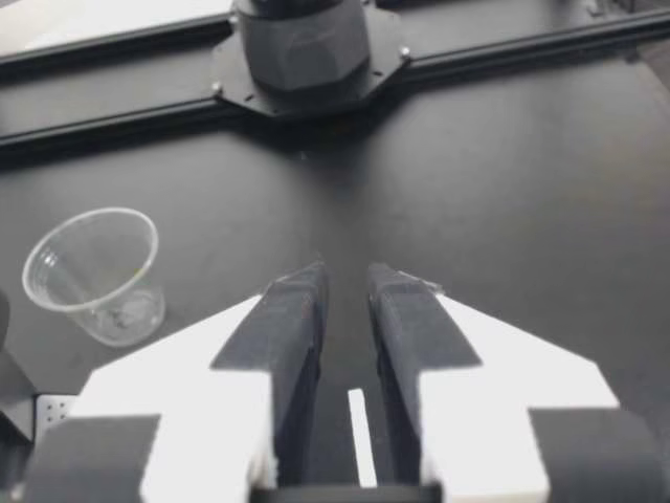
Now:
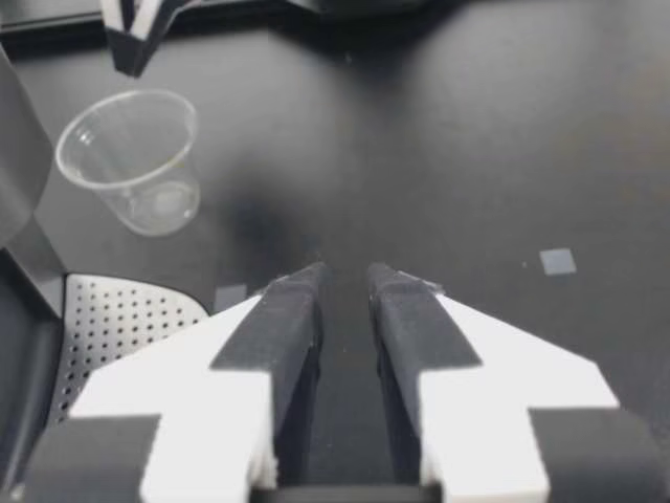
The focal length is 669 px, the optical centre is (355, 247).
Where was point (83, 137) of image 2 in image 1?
[47, 260]
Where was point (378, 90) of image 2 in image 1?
[333, 186]
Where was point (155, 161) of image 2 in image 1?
[121, 272]
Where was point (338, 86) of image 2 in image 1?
[295, 184]
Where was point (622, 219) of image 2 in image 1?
[569, 299]
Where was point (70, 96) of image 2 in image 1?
[38, 211]
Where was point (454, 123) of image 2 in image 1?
[407, 214]
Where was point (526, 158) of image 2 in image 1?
[475, 244]
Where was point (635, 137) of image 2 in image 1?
[578, 217]
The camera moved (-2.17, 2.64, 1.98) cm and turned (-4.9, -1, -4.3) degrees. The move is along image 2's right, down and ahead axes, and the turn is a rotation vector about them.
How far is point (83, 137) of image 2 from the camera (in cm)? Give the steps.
In image 1: (47, 260)
Lens distortion: small
With the camera's turn undone = (47, 260) rotated by (4.9, 1, 4.3) degrees = (62, 180)
Shift in y = 180 - 137 = 43 px
Pixels from centre = 180 - 247 = -67 px
Depth = (focal length * move down - pixels from centre * move ahead) / shift = (669 * 2.64 - (-67) * 1.98) / 43 = (1766.16 - (-132.66)) / 43 = 1898.82 / 43 = 44.2 cm
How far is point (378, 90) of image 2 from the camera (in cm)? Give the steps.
In image 1: (333, 186)
Lens distortion: small
With the camera's turn undone = (333, 186) rotated by (4.9, 1, 4.3) degrees = (351, 127)
Shift in y = 127 - 90 = 37 px
Pixels from centre = 127 - 247 = -120 px
Depth = (focal length * move down - pixels from centre * move ahead) / shift = (669 * 2.64 - (-120) * 1.98) / 37 = (1766.16 - (-237.6)) / 37 = 2003.76 / 37 = 54.2 cm
